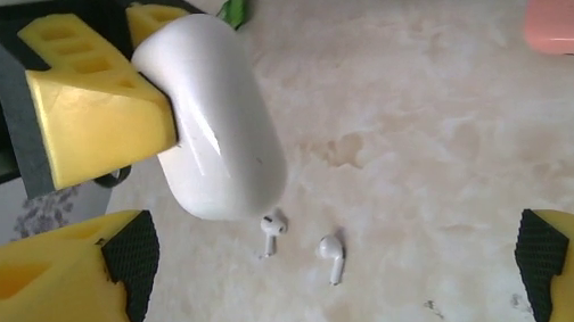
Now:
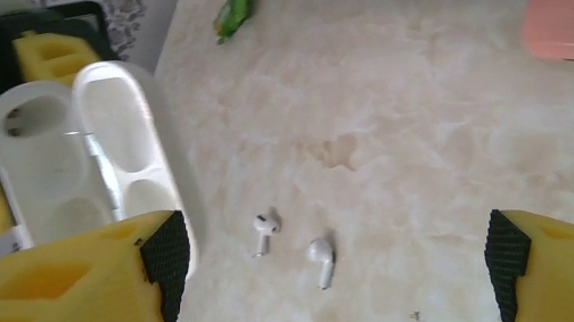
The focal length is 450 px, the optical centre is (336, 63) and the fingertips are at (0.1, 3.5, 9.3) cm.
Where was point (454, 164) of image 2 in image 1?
[461, 157]
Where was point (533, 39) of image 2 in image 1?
[534, 36]
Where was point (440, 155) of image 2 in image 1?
[446, 149]
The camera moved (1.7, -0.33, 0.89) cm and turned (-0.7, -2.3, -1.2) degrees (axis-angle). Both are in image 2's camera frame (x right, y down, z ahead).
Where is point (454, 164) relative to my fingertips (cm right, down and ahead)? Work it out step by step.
Same point in image 1: (461, 157)
Lens distortion: small
Without the rotation = (461, 157) rotated by (0.7, 2.3, 1.2) degrees = (478, 155)
Shift in x = 478 - 454 = 24 px
Pixels from centre = 478 - 336 = 142 px
Depth = (focal length * move right - pixels from centre * move ahead) / shift = (450 * 1.7 - 142 * 0.89) / 24 = (765 - 126.38) / 24 = 638.62 / 24 = 26.6 cm
Right of the camera = (x - centre x) * depth / focal length = (454 - 336) * 26.6 / 450 = 7.0 cm
Down from the camera = (y - centre y) * depth / focal length = (164 - 63) * 26.6 / 450 = 6.0 cm
From the fingertips = (right, down, depth) - fingertips = (7.0, 6.0, 26.6) - (0.1, 3.5, 9.3) = (6.9, 2.5, 17.3) cm
Would closing now pinch that exact spot? no
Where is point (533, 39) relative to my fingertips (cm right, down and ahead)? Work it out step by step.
Same point in image 1: (534, 36)
Lens distortion: small
Without the rotation = (534, 36) rotated by (0.7, 2.3, 1.2) degrees = (557, 34)
Shift in x = 557 - 533 = 24 px
Pixels from centre = 557 - 336 = 221 px
Depth = (focal length * move right - pixels from centre * move ahead) / shift = (450 * 1.7 - 221 * 0.89) / 24 = (765 - 196.69) / 24 = 568.31 / 24 = 23.7 cm
Right of the camera = (x - centre x) * depth / focal length = (533 - 336) * 23.7 / 450 = 10.4 cm
Down from the camera = (y - centre y) * depth / focal length = (39 - 63) * 23.7 / 450 = -1.3 cm
From the fingertips = (right, down, depth) - fingertips = (10.4, -1.3, 23.7) - (0.1, 3.5, 9.3) = (10.3, -4.8, 14.4) cm
Would closing now pinch that exact spot? no
